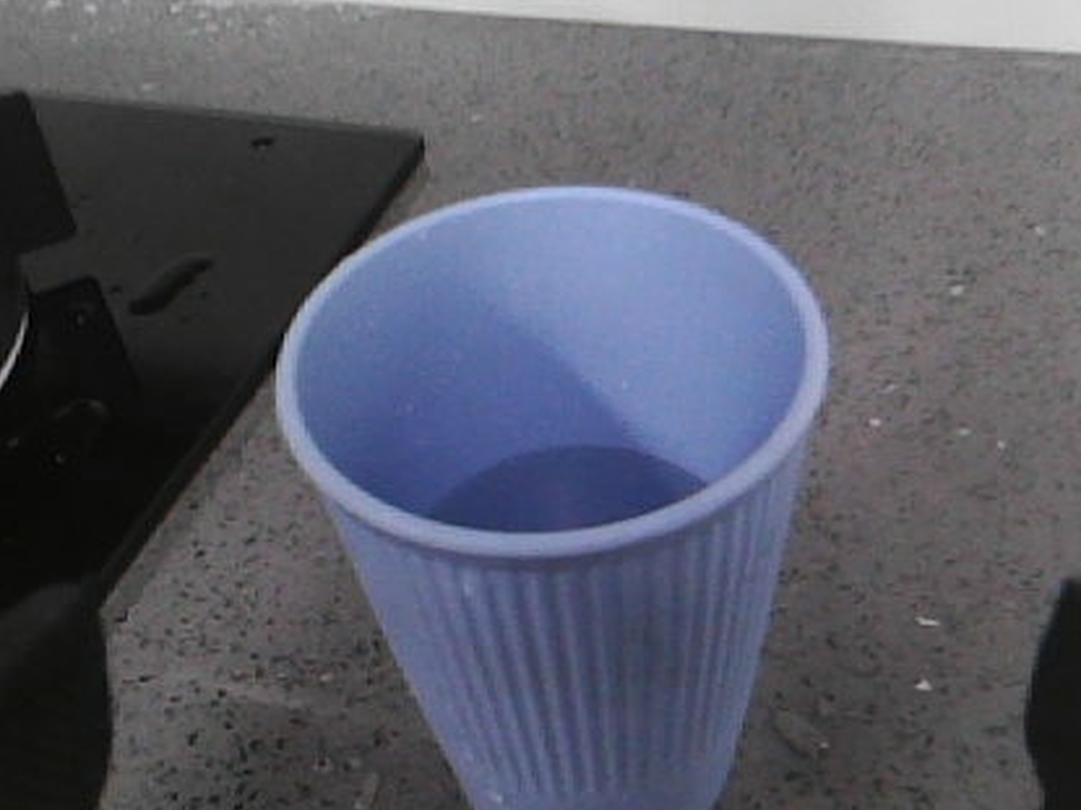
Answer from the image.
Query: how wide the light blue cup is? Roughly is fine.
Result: 73 millimetres
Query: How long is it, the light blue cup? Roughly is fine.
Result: 106 millimetres
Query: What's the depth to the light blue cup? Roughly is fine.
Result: 237 millimetres
